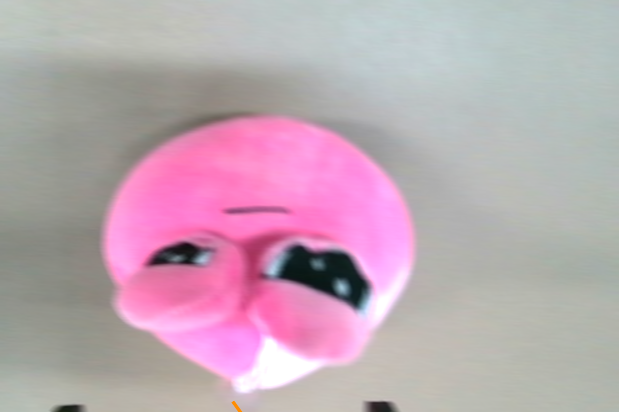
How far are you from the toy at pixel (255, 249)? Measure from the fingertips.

Around 95 millimetres, I'd say.

